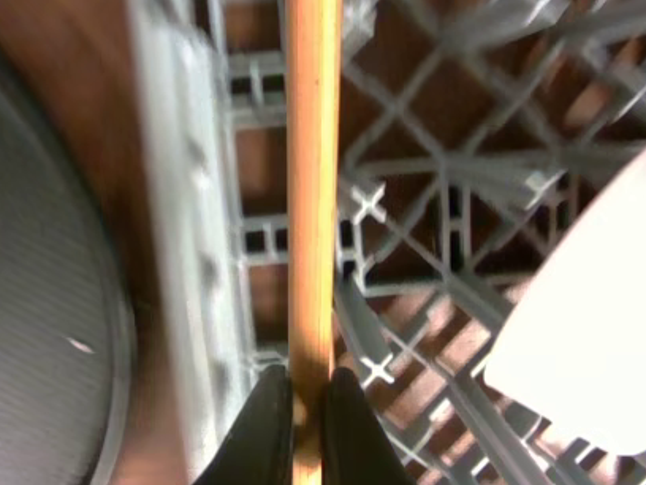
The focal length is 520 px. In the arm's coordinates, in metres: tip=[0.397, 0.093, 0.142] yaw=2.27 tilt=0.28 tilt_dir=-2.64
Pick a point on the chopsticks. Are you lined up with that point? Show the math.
Chopsticks: at (314, 110)
Going straight down, the gripper lands at: (296, 392)
Gap right in the image ≈ 0.001 m
Gap up in the image ≈ 0.051 m
Image right, in the arm's axes = (cos(yaw), sin(yaw)) = (cos(2.27), sin(2.27)) = (-0.644, 0.765)
Image up, in the arm's axes = (-sin(yaw), cos(yaw)) = (-0.765, -0.644)
Move = gap right · image right + gap up · image up = 0.001 · (-0.644, 0.765) + 0.051 · (-0.765, -0.644) = (-0.040, -0.032) m
New position = tip + move = (0.397, 0.093) + (-0.040, -0.032) = (0.357, 0.061) m
Length of the move = √((-0.040)² + (-0.032)²) = 0.051 m
Lined up (within 0.02 m)? 0.051 ≥ 0.02, so no
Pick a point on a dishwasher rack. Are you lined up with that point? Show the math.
Dishwasher rack: at (173, 159)
Going straight down, the gripper lands at: (296, 392)
Gap right in the image ≈ -0.032 m
Gap up in the image ≈ 0.040 m
Image right, in the arm's axes = (cos(yaw), sin(yaw)) = (cos(2.27), sin(2.27)) = (-0.644, 0.765)
Image up, in the arm's axes = (-sin(yaw), cos(yaw)) = (-0.765, -0.644)
Move = gap right · image right + gap up · image up = -0.032 · (-0.644, 0.765) + 0.040 · (-0.765, -0.644) = (-0.010, -0.050) m
New position = tip + move = (0.397, 0.093) + (-0.010, -0.050) = (0.387, 0.043) m
Length of the move = √((-0.010)² + (-0.050)²) = 0.051 m
Lined up (within 0.02 m)? 0.051 ≥ 0.02, so no
